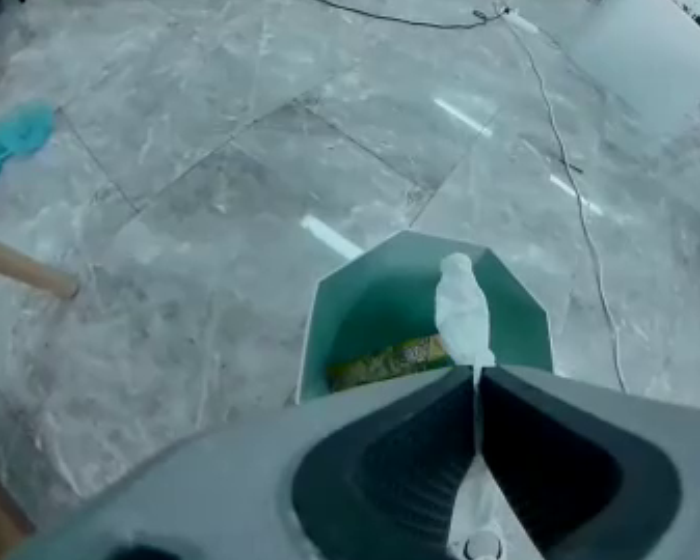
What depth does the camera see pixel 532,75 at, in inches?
36.3 inches.
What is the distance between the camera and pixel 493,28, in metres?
1.014 metres.
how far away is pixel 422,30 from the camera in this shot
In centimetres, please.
89.8 centimetres.
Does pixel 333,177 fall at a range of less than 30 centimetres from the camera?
No.
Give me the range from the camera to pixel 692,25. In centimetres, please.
52.1 centimetres.
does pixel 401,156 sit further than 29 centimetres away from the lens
Yes.
